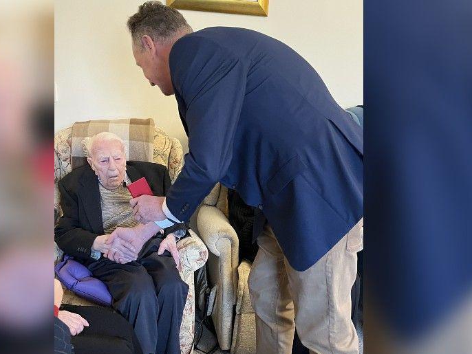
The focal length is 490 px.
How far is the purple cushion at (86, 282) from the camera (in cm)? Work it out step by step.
Endpoints: (59, 261), (110, 306)
Real size ~ 26.5 cm
Size in pixels = sqrt((110 - 59)**2 + (306 - 261)**2) = 68 px
Distance = focal length * real size / size in pixels = 490 * 26.5 / 68 = 191.0 cm
